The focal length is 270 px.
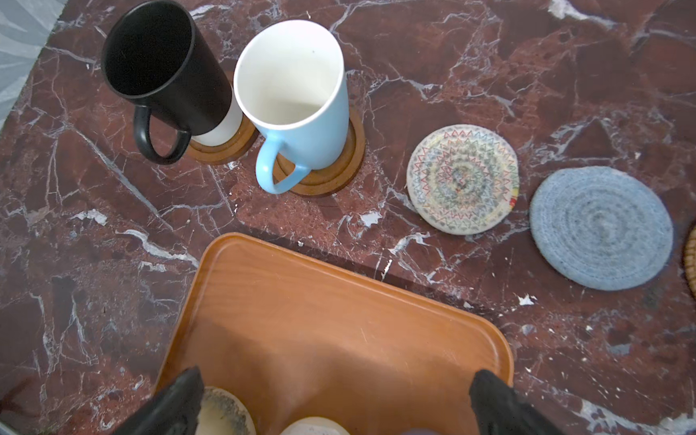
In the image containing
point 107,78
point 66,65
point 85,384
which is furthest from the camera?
point 66,65

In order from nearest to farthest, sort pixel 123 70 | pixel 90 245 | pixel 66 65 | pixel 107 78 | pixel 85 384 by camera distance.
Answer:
pixel 107 78 → pixel 123 70 → pixel 85 384 → pixel 90 245 → pixel 66 65

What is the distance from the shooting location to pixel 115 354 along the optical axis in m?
0.28

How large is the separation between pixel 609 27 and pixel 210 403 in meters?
0.50

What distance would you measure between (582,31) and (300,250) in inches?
14.25

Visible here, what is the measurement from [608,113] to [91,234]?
580 mm

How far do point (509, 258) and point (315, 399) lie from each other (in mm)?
220

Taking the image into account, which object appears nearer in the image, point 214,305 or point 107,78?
point 107,78

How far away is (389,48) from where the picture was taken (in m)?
0.32

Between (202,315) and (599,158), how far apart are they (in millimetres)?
420

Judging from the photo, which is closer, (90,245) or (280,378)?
(280,378)

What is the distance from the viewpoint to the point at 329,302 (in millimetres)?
267

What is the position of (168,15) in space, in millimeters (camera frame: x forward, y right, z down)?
(239, -161, -169)

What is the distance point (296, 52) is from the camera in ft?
0.73

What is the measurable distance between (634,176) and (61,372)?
62.1 centimetres

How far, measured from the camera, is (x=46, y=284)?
0.31 meters

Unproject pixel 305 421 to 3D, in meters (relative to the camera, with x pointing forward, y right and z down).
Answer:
(0.226, -0.037, 0.164)

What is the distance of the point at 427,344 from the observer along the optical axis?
0.822 feet

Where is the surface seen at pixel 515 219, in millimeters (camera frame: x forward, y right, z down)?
(270, 159, 3)

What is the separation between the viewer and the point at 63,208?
32.9cm

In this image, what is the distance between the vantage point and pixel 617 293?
0.817 feet

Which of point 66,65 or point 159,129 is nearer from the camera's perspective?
point 159,129

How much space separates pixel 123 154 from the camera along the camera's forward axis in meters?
0.34
